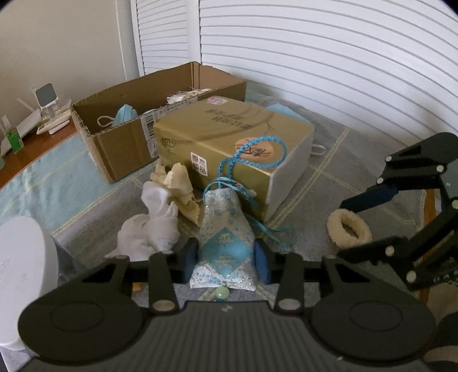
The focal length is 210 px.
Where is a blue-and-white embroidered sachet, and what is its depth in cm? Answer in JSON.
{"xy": [226, 237], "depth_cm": 14.0}
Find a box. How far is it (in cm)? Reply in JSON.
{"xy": [121, 149], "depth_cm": 20.3}
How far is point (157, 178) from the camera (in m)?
0.20
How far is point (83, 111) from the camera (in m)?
0.25
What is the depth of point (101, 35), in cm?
56.8
